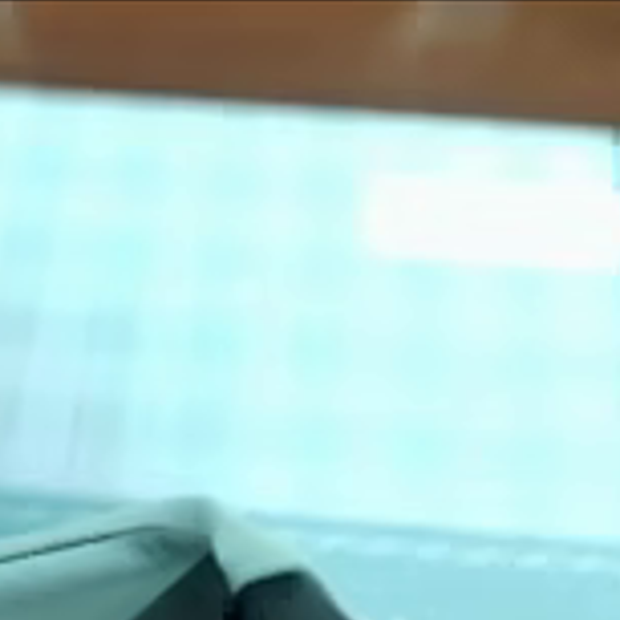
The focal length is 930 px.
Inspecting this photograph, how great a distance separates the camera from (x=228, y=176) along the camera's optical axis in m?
0.789

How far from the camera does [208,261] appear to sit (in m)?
0.745

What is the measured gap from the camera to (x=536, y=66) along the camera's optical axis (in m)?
0.878

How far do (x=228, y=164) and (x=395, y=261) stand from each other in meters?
0.164

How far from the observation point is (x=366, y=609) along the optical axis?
24.18 inches

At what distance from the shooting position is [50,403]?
0.668 meters

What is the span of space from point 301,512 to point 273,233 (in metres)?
0.239

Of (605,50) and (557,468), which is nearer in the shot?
(557,468)

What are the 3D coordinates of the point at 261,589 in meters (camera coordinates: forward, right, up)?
(0.165, -0.009, -0.051)

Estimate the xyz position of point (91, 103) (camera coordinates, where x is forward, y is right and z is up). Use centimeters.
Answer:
(81.1, -19.0, 17.9)

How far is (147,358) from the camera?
695 mm

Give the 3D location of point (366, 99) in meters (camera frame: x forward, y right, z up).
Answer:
(0.842, 0.049, 0.184)

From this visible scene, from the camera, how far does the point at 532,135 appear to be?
2.752 ft

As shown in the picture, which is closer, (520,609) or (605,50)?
(520,609)

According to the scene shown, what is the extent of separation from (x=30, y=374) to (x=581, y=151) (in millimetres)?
500

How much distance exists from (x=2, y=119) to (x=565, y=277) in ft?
1.600

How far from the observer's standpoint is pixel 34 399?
66.9 cm

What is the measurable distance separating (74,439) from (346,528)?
0.205 meters

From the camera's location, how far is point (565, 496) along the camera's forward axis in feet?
2.205

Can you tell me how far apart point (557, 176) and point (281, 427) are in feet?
1.097
